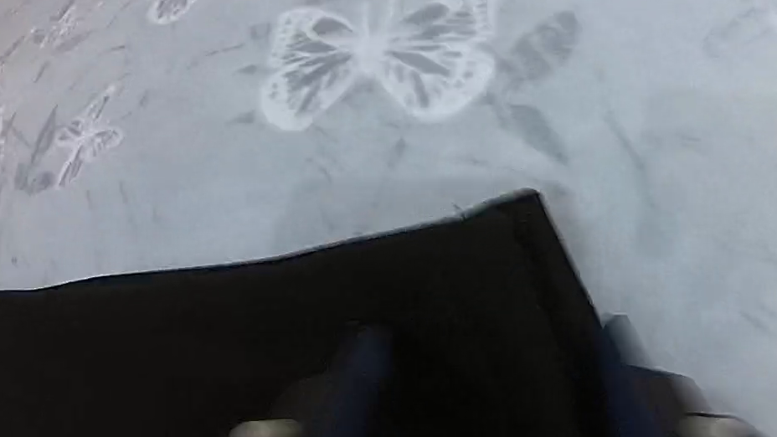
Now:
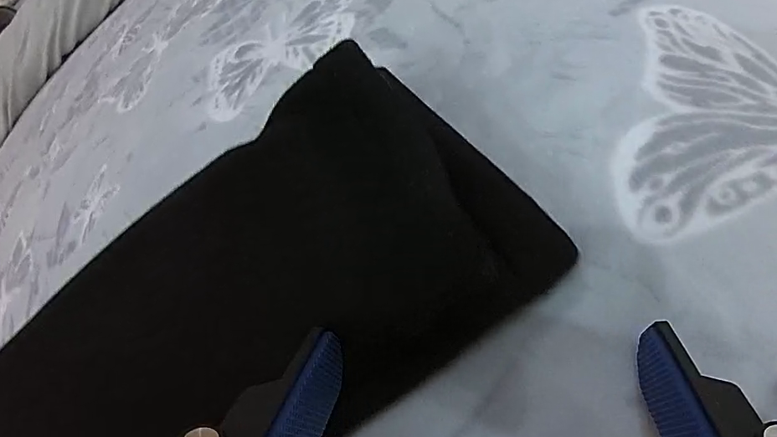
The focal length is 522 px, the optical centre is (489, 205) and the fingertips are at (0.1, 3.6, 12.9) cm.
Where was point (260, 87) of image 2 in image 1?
[340, 103]
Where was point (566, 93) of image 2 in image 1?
[753, 349]
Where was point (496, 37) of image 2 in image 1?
[688, 215]
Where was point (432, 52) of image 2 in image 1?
[600, 191]
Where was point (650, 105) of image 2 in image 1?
out of view
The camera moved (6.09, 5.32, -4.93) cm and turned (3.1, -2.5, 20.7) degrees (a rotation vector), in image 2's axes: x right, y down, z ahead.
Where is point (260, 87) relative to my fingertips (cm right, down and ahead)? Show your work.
Match in image 1: (340, 103)
Lens distortion: too large to triangulate
Depth by eye ≈ 24.7 cm
Right of the camera ≈ -11.8 cm
Down from the camera ≈ -6.1 cm
Offset = (right, down, depth) - fingertips = (-11.8, -6.1, 24.7) - (0.1, 3.6, 12.9) = (-11.9, -9.7, 11.8) cm
Is that point where the fingertips would close? no
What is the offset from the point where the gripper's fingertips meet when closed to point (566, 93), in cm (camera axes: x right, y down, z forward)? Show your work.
Match in image 1: (753, 349)
Lens distortion: too large to triangulate
Depth by eye ≈ 16.7 cm
Right of the camera = (x - centre x) × depth / focal length = (566 - 489) × 16.7 / 522 = 2.5 cm
Down from the camera = (y - centre y) × depth / focal length = (93 - 205) × 16.7 / 522 = -3.6 cm
Offset = (right, down, depth) - fingertips = (2.5, -3.6, 16.7) - (0.1, 3.6, 12.9) = (2.4, -7.2, 3.8) cm
Is that point where the fingertips would close? no
